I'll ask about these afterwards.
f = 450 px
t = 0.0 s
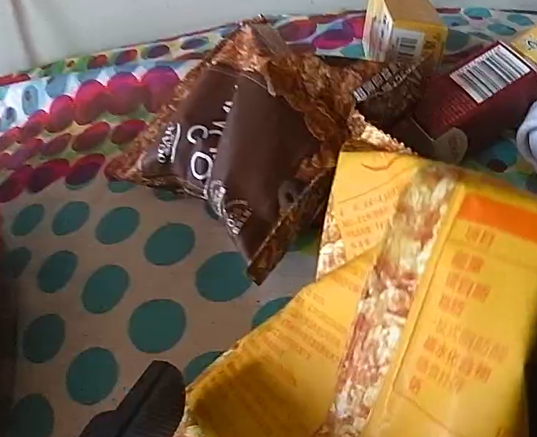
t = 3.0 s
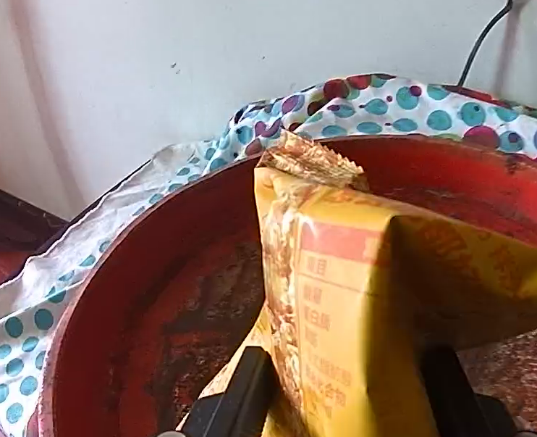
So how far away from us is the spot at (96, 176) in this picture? 1012 mm
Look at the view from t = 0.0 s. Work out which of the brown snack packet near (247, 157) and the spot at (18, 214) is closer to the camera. the brown snack packet near (247, 157)
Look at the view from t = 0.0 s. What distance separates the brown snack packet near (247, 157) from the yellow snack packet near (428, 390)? 106 mm
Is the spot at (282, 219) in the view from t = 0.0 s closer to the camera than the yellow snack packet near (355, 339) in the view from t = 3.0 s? no
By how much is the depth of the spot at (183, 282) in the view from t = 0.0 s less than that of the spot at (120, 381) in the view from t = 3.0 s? 34 mm
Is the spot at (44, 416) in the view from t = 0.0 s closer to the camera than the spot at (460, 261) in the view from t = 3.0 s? no
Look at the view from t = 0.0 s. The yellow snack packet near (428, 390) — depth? 72 mm
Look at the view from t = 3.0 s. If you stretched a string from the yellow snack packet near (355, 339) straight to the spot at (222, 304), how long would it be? 179 mm
